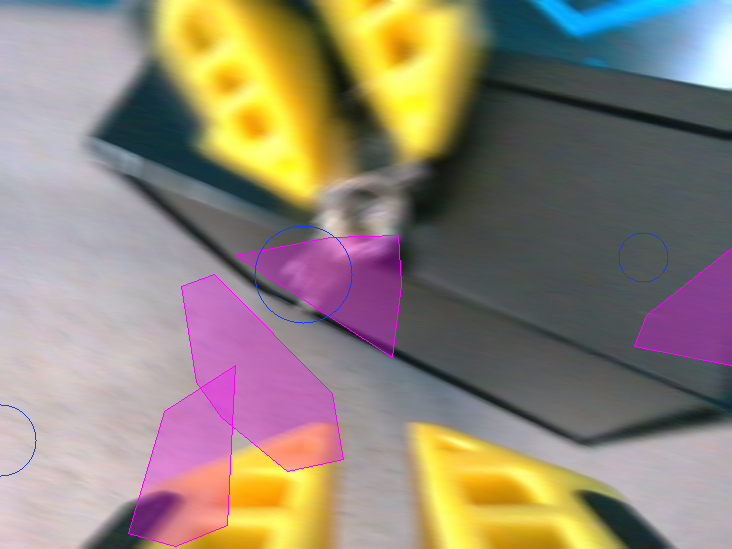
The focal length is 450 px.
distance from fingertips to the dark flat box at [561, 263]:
7.3 cm
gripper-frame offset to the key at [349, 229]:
0.7 cm to the left, 2.9 cm up, 5.1 cm forward
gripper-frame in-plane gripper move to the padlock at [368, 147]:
0.1 cm to the left, 5.0 cm up
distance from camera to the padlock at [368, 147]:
12.2 cm
